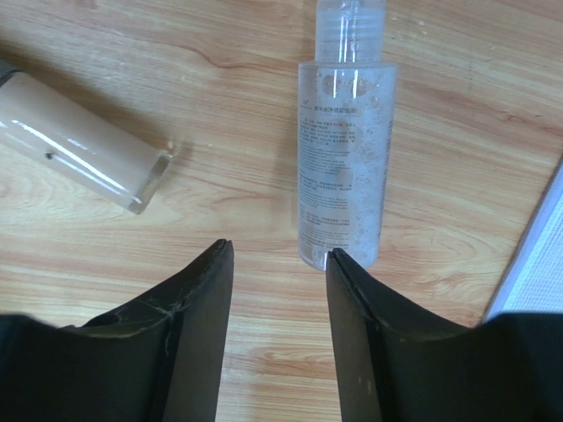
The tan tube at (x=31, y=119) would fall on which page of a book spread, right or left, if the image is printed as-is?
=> left
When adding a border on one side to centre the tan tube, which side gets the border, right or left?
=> left
